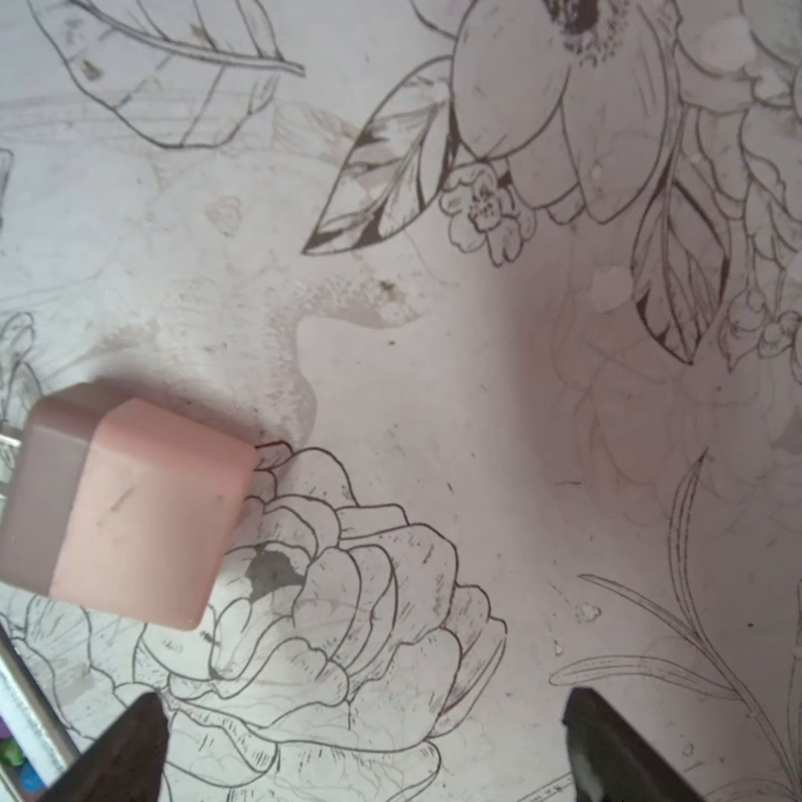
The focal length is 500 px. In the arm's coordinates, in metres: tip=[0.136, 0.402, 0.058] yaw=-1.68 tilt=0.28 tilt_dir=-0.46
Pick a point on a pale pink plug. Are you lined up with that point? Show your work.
Pale pink plug: at (123, 493)
Going straight down, the gripper lands at: (354, 592)
Gap right in the image ~ -0.050 m
Gap up in the image ~ 0.037 m
Image right, in the arm's axes = (cos(yaw), sin(yaw)) = (cos(-1.68), sin(-1.68)) = (-0.109, -0.994)
Image up, in the arm's axes = (-sin(yaw), cos(yaw)) = (0.994, -0.109)
Move = gap right * image right + gap up * image up = -0.050 * (-0.109, -0.994) + 0.037 * (0.994, -0.109) = (0.042, 0.046) m
Target = tip + move = (0.136, 0.402) + (0.042, 0.046) = (0.178, 0.448) m
Length of the move = sqrt(0.042**2 + 0.046**2) = 0.062 m
Lined up (within 0.02 m)? 0.062 >= 0.02, so no
